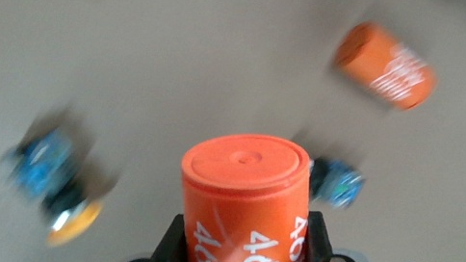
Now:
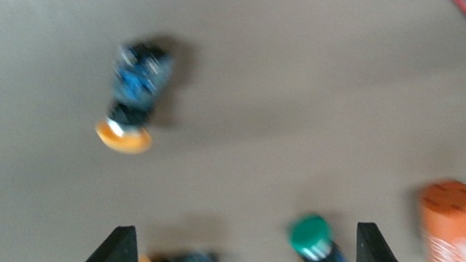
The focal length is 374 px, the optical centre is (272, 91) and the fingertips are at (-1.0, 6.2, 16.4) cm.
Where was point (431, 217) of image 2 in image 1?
[354, 68]
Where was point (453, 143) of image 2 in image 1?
[320, 3]
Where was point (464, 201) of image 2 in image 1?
[363, 36]
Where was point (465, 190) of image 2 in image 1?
[360, 28]
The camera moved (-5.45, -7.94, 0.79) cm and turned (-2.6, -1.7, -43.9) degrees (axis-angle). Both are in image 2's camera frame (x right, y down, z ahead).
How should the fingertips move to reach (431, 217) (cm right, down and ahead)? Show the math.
Match in image 1: (354, 68)
Lens distortion: small
Without the rotation = (354, 68) rotated by (2.6, 1.7, 43.9) degrees = (364, 120)
Parallax in y = 120 - 217 = -97 px
Pixels from centre = 120 - 91 = 29 px
Depth = (focal length × move down - pixels from centre × move ahead) / parallax = (374 × (-7.94) - 29 × 0.79) / (-97) = (-2969.56 - 22.91) / (-97) = -2992.47 / (-97) = 30.9 cm
Right of the camera = (x - centre x) × depth / focal length = (431 - 272) × 30.9 / 374 = 13.1 cm
Down from the camera = (y - centre y) × depth / focal length = (217 - 91) × 30.9 / 374 = 10.4 cm
Offset = (right, down, depth) - fingertips = (13.1, 10.4, 30.9) - (-1.0, 6.2, 16.4) = (14.1, 4.2, 14.5) cm
Between the fingers? no
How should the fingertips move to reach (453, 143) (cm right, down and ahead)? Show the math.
Match in image 1: (320, 3)
Lens distortion: small
Without the rotation = (320, 3) rotated by (2.6, 1.7, 43.9) degrees = (385, 49)
Parallax in y = 49 - 143 = -94 px
Pixels from centre = 49 - 91 = -42 px
Depth = (focal length × move down - pixels from centre × move ahead) / parallax = (374 × (-7.94) - (-42) × 0.79) / (-94) = (-2969.56 - (-33.18)) / (-94) = -2936.38 / (-94) = 31.2 cm
Right of the camera = (x - centre x) × depth / focal length = (453 - 272) × 31.2 / 374 = 15.1 cm
Down from the camera = (y - centre y) × depth / focal length = (143 - 91) × 31.2 / 374 = 4.3 cm
Offset = (right, down, depth) - fingertips = (15.1, 4.3, 31.2) - (-1.0, 6.2, 16.4) = (16.1, -1.9, 14.8) cm
Between the fingers? no
